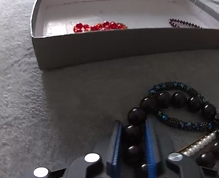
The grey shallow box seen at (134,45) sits 16.8 cm from the camera.
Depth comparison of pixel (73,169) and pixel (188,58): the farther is pixel (188,58).
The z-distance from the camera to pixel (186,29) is 16.7 cm.
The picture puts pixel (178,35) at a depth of 17.3 cm.
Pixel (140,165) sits 9.7 cm from the camera.
